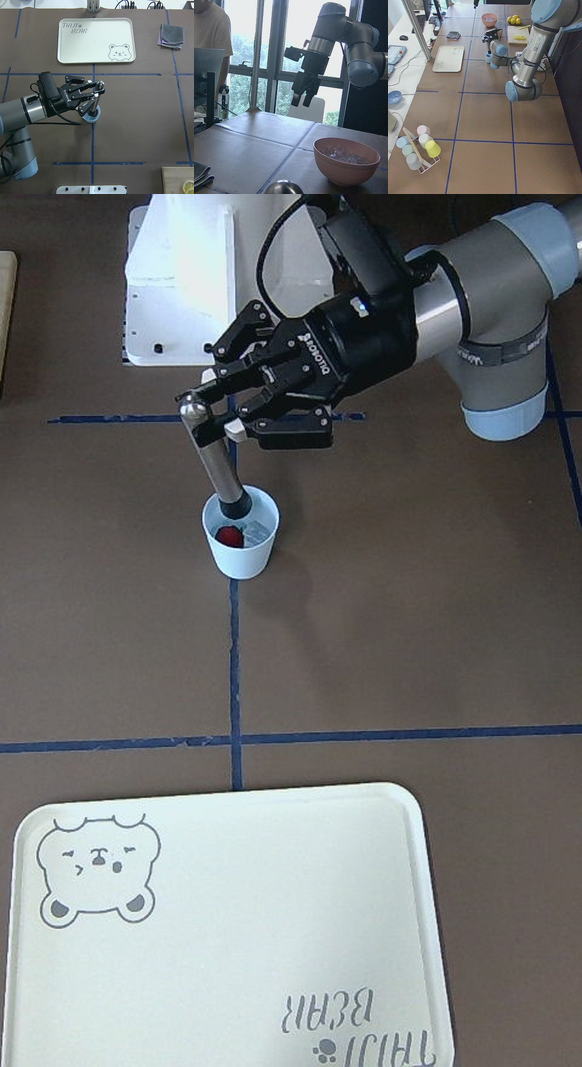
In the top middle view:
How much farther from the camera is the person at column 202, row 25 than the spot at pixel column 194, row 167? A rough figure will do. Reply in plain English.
Estimated 81 cm.
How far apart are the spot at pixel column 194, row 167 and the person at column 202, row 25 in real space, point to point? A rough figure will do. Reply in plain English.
Straight line: 109 cm.
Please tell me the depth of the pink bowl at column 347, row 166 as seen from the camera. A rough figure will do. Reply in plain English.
About 67 cm from the camera.
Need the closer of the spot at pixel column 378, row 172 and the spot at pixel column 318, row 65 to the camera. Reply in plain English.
That would be the spot at pixel column 318, row 65.
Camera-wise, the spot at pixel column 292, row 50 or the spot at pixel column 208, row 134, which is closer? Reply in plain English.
It looks like the spot at pixel column 292, row 50 is nearer.
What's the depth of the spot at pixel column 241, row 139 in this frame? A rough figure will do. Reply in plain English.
About 99 cm.
